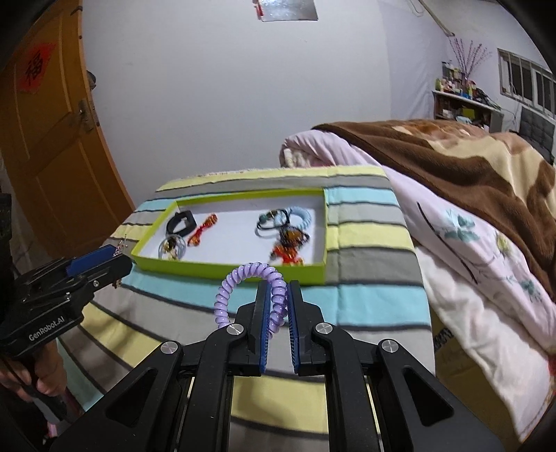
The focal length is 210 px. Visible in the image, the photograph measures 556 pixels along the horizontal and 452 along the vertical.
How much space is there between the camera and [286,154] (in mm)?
729

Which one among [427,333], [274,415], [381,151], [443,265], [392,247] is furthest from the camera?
[381,151]

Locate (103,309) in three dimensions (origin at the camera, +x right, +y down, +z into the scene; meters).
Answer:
(-0.265, 0.116, 0.231)

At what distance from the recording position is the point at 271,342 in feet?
0.595

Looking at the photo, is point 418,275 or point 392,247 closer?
point 418,275

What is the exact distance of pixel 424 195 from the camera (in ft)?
1.206

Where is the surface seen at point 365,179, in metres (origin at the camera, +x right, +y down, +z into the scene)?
(0.168, -0.101, 0.372)

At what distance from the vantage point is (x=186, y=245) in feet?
1.027

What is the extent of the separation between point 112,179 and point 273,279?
3.707 ft

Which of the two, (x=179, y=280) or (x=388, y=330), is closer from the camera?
(x=388, y=330)

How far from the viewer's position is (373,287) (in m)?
0.202

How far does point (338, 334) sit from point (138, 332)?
9.67 inches

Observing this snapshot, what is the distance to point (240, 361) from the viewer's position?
0.208ft

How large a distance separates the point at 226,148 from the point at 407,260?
129.4 cm

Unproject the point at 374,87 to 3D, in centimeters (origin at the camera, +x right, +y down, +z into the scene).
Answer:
(75.8, -113.5, 124.8)

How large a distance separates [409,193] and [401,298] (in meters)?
0.287

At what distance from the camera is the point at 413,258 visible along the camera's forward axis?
0.720 feet

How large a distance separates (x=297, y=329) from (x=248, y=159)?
1399 mm

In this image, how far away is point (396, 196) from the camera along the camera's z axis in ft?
1.290

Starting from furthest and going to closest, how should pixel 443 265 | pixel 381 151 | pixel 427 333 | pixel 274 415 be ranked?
pixel 381 151 → pixel 443 265 → pixel 427 333 → pixel 274 415

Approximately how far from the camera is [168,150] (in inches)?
45.58

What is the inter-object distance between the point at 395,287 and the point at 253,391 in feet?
0.569

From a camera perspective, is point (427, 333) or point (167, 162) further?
point (167, 162)
